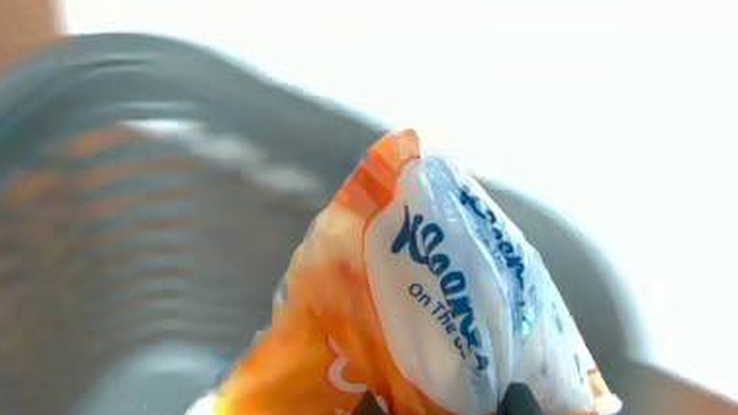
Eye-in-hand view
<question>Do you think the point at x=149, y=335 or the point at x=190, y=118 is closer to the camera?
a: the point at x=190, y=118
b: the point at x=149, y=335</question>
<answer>a</answer>
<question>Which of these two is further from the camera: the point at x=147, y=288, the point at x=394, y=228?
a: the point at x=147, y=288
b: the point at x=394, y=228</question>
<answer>a</answer>
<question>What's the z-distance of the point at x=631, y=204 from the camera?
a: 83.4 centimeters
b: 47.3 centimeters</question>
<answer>b</answer>
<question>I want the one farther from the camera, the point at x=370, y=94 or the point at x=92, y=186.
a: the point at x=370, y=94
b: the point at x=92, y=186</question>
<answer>a</answer>
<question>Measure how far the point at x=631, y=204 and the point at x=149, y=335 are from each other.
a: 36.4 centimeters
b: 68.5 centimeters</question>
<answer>a</answer>
